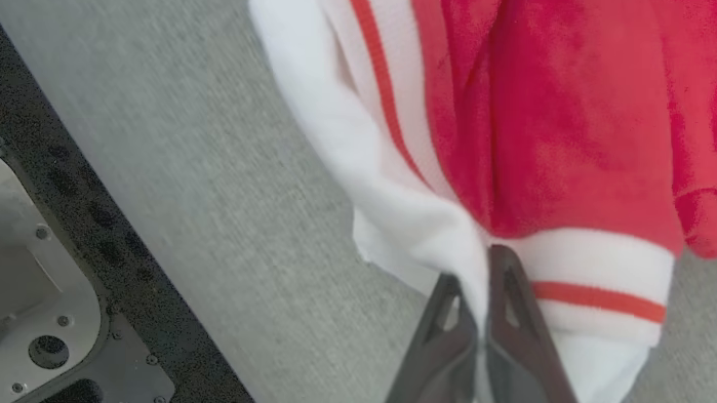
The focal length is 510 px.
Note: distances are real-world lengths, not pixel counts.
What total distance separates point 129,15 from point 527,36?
11.0cm

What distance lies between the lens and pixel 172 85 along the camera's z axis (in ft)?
0.507

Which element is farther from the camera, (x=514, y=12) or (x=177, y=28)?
(x=177, y=28)

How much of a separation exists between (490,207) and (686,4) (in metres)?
0.067

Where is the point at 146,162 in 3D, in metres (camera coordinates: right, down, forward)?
(-0.059, -0.011, 0.161)

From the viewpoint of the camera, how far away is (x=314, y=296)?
0.531ft

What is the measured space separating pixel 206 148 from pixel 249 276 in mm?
40

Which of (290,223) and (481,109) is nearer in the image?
(481,109)

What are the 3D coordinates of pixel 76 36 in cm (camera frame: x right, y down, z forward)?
(-7.7, -4.6, 15.7)

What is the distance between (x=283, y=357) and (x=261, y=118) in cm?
7.4

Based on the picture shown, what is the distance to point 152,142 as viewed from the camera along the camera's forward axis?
6.29 inches

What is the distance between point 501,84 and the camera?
107 millimetres

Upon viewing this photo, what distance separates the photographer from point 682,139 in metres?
0.105

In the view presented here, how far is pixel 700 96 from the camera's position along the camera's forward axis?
4.15 inches

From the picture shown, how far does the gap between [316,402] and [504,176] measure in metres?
0.102

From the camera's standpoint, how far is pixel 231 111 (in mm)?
153

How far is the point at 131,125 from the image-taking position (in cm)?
16.0

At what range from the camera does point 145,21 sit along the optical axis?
0.498 feet

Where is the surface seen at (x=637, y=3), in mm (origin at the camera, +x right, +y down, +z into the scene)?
(57, -41, 94)

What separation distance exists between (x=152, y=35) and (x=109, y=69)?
0.016 metres
